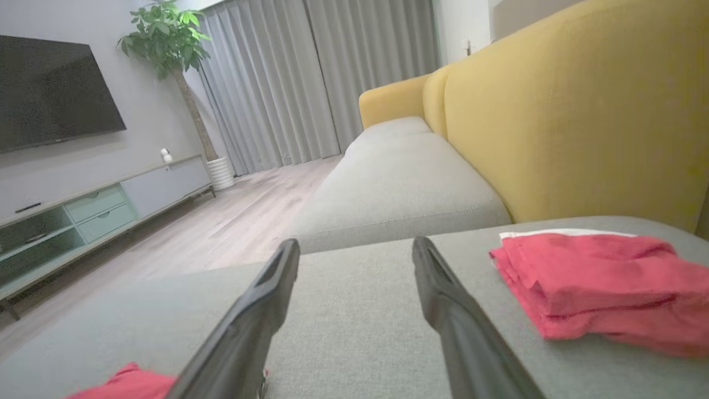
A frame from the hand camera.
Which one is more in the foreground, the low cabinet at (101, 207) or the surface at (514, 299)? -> The nearer one is the surface at (514, 299).
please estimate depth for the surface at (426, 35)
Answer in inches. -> 134.1 in.
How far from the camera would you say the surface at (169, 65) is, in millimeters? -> It's roughly 3067 mm from the lens.
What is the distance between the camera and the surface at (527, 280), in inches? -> Around 10.2 in.
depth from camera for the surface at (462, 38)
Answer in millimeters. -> 2230 mm from the camera.
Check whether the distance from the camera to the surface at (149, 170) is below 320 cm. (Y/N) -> Y.
